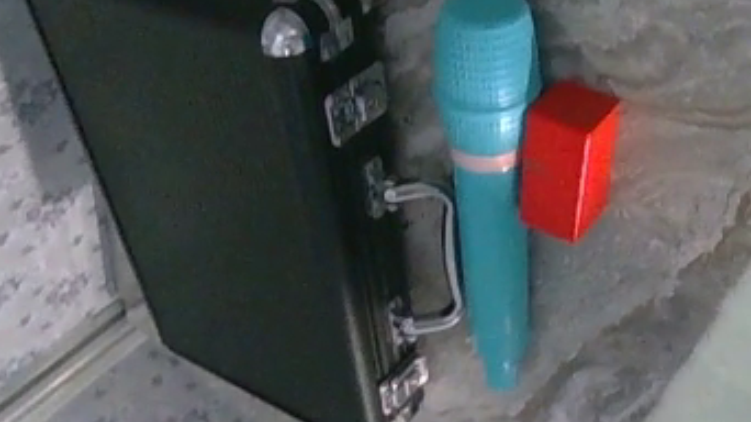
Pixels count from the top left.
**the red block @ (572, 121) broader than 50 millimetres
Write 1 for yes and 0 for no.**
0

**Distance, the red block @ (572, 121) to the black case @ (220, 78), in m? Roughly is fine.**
0.17 metres.

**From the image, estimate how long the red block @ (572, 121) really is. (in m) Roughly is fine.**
0.07 metres.

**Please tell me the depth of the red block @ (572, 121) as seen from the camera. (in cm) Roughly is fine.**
34 centimetres.

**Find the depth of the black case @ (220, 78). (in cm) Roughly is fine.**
40 centimetres.

